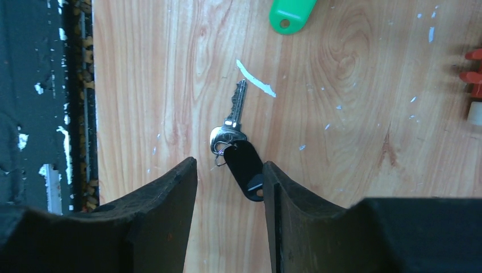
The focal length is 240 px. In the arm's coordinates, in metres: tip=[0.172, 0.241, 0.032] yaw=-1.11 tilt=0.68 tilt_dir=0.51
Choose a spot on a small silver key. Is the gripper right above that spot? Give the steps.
Small silver key: pixel (226, 133)
Going straight down, the gripper lands at: (231, 156)
Error right in the image ≈ -0.004 m
Error up in the image ≈ 0.015 m
Image right, in the arm's axes = (cos(yaw), sin(yaw)) = (cos(-1.11), sin(-1.11)) = (0.445, -0.896)
Image up, in the arm's axes = (-sin(yaw), cos(yaw)) = (0.896, 0.445)
Move = error right × image right + error up × image up = -0.004 × (0.445, -0.896) + 0.015 × (0.896, 0.445) = (0.012, 0.010) m
New position = tip + move = (0.172, 0.241) + (0.012, 0.010) = (0.184, 0.251) m
Length of the move = √(0.012² + 0.010²) = 0.016 m
Lined up (within 0.02 m)? 0.016 < 0.02, so yes
